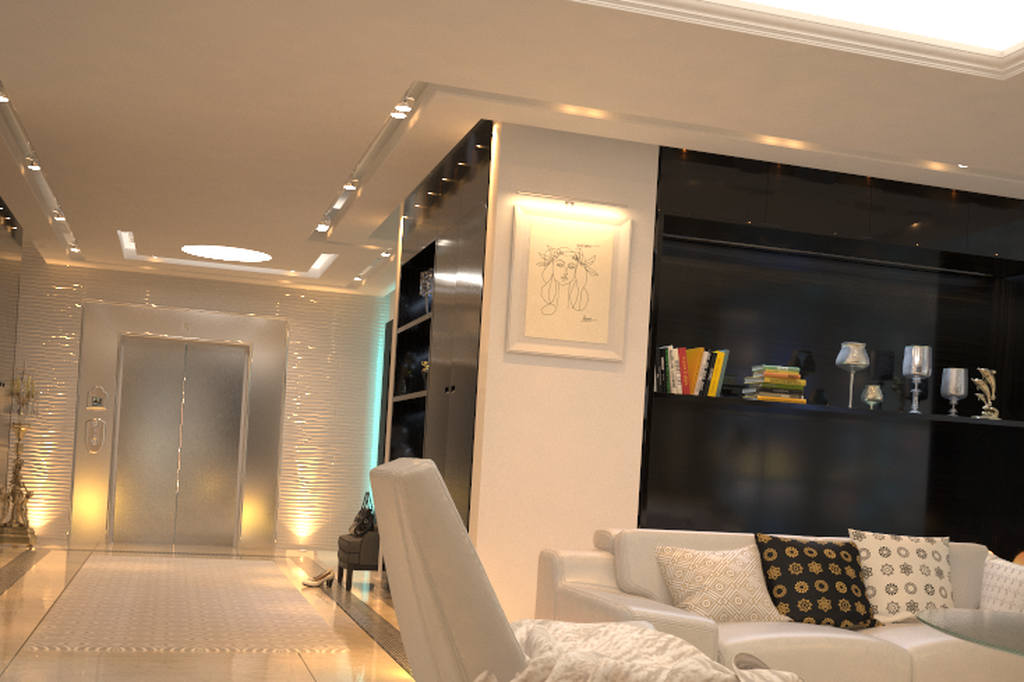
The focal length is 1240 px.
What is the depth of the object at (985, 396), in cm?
710.4
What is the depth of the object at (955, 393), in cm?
732.5
